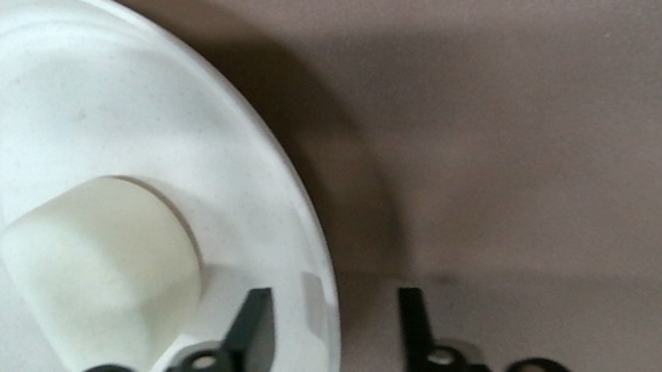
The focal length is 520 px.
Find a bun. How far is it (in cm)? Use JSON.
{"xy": [104, 266], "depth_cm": 15.6}
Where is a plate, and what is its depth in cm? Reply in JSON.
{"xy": [138, 72], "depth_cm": 16.5}
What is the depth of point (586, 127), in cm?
13.9
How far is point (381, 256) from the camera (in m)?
0.166
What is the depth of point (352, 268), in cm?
17.0
